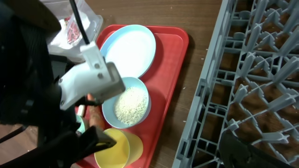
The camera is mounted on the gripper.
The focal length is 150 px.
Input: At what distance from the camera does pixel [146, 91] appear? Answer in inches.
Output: 14.0 in
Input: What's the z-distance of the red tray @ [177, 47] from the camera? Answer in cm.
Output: 38.2 cm
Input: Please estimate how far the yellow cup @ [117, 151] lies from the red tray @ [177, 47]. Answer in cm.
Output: 28.5 cm
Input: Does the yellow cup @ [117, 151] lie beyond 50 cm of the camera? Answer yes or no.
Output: no
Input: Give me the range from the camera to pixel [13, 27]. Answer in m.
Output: 0.112 m
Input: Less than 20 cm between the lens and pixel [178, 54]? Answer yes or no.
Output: no
